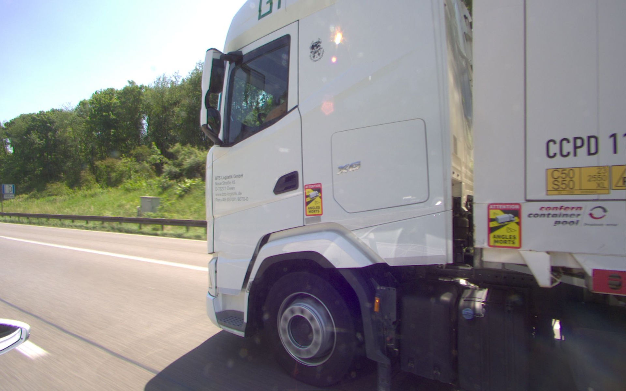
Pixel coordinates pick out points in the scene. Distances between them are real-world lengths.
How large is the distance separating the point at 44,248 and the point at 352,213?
12418 mm

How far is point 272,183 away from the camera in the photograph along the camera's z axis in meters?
2.84

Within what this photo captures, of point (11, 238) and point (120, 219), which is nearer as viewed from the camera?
point (11, 238)

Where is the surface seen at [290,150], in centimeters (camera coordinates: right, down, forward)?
(-19, -42, 273)

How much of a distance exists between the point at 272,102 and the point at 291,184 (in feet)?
2.25

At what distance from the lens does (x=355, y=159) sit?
7.81 ft

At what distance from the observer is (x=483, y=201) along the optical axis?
1965mm

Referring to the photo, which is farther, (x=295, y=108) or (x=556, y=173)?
(x=295, y=108)

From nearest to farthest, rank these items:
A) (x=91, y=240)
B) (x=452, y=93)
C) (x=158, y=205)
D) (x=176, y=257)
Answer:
(x=452, y=93) < (x=176, y=257) < (x=91, y=240) < (x=158, y=205)

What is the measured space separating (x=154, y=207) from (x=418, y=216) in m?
21.4

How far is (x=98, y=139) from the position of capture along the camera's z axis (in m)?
76.1

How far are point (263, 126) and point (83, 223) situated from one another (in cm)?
2206

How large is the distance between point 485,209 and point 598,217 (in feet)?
1.67

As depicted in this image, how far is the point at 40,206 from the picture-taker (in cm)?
2770

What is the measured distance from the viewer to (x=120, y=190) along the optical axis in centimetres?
2943

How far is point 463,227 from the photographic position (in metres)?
2.03

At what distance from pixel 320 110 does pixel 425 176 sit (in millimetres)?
1019

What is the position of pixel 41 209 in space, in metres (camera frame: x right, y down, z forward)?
(-21.96, 0.67, 25.88)

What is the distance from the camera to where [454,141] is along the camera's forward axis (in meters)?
2.05

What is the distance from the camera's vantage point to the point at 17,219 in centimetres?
2607

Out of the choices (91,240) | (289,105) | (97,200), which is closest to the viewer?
(289,105)

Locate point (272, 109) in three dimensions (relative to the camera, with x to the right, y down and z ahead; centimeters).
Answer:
(-38, -81, 295)

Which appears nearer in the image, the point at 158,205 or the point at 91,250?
the point at 91,250
